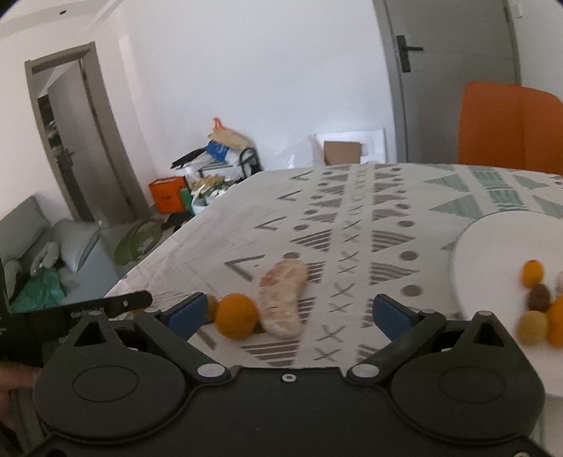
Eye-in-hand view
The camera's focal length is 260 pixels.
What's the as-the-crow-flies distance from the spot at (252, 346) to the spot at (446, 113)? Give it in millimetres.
1652
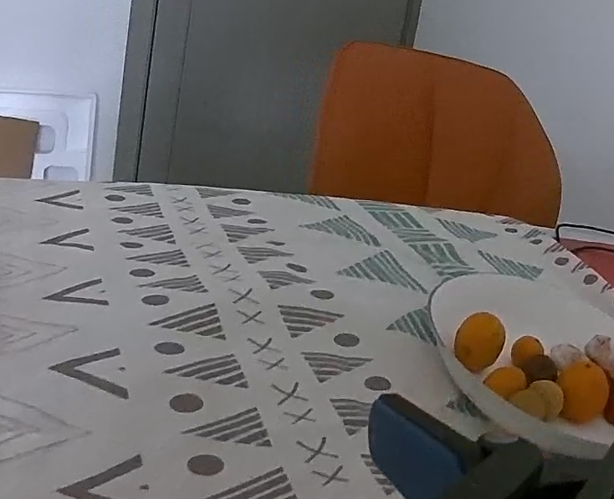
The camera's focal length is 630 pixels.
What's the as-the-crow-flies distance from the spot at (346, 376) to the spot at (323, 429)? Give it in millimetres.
58
